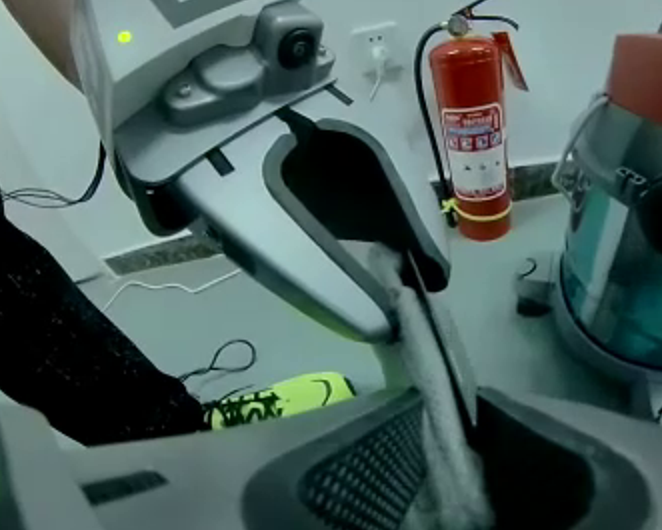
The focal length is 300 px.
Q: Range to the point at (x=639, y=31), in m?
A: Depth: 0.283 m.
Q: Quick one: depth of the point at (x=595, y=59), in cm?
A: Its depth is about 36.6 cm.
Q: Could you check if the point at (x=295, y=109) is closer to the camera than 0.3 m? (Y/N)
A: Y.
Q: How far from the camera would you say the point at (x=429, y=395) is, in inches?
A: Roughly 4.1 in from the viewpoint.
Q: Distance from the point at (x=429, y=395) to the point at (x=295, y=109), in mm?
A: About 132 mm.
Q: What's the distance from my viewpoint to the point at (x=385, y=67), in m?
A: Close to 0.526 m.
